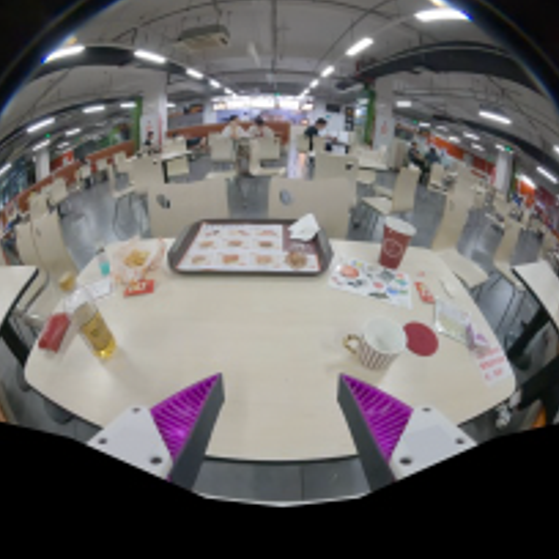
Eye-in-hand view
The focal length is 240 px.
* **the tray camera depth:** 673 mm
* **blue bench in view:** no
